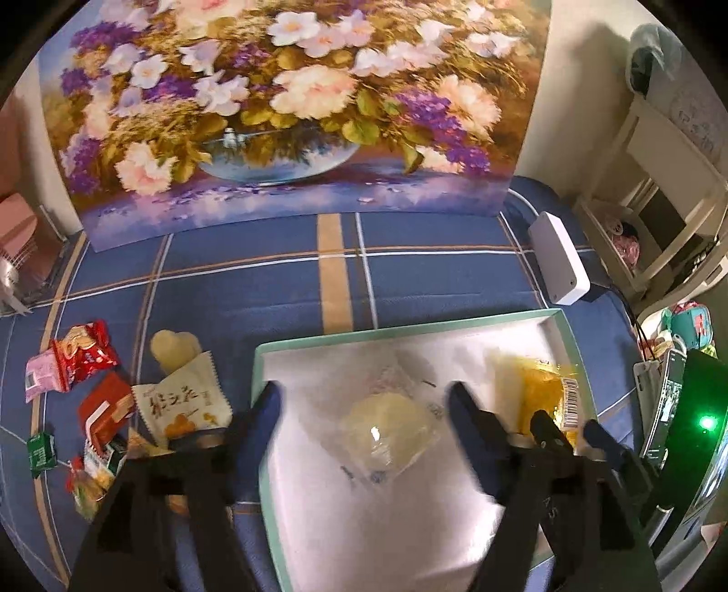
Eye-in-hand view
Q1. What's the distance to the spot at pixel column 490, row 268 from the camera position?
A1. ~287mm.

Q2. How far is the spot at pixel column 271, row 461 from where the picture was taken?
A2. ~182mm.

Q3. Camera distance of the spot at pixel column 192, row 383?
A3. ~191mm.

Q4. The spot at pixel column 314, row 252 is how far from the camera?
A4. ~278mm.

